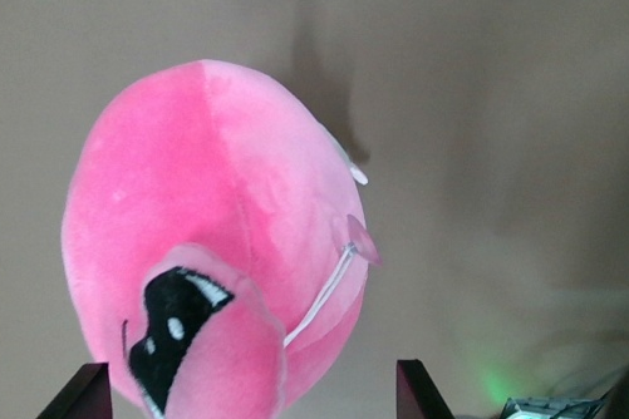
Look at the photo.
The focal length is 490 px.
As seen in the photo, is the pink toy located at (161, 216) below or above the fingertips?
In the photo, the pink toy located at (161, 216) is above the fingertips.
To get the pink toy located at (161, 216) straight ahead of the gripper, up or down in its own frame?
The gripper should go up.
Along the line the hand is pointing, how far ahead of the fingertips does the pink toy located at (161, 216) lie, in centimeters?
About 2.9 centimetres.
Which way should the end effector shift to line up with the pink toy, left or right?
The pink toy? left.
